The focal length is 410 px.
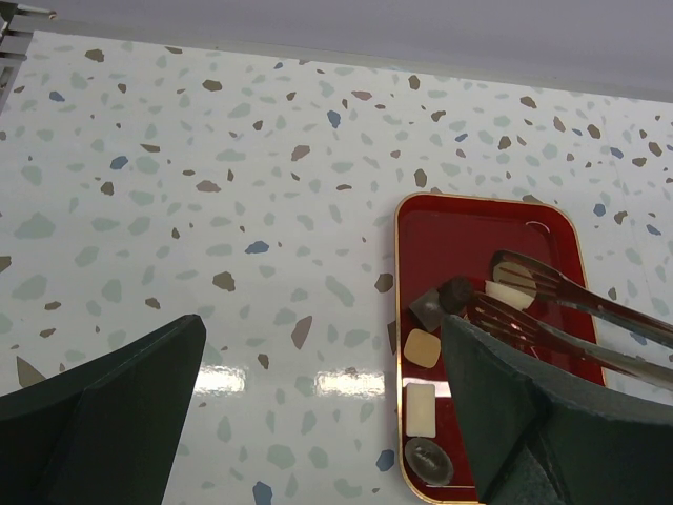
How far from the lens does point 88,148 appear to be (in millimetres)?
358

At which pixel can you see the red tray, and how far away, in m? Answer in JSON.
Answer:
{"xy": [462, 226], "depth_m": 0.377}

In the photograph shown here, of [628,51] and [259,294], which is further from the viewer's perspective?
[628,51]

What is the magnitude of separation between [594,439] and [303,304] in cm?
27.9

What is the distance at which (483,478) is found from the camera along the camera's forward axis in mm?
106

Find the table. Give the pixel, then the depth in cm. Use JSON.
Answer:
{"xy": [210, 158], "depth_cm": 36.9}

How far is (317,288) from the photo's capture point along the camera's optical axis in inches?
13.24

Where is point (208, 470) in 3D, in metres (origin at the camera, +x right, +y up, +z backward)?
(-0.092, -0.147, -0.278)

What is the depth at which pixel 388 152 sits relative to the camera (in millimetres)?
397

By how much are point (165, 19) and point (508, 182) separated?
390 mm

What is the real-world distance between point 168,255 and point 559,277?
1.089ft

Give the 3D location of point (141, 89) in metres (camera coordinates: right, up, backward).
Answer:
(-0.193, 0.159, -0.388)

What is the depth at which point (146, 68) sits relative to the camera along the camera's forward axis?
399mm

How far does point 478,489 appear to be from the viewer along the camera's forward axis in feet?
0.362

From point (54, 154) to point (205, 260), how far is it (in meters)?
0.168

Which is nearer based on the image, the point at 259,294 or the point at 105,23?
the point at 259,294

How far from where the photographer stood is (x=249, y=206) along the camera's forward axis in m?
0.356

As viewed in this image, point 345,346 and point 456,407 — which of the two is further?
point 345,346

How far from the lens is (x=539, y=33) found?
0.434 meters
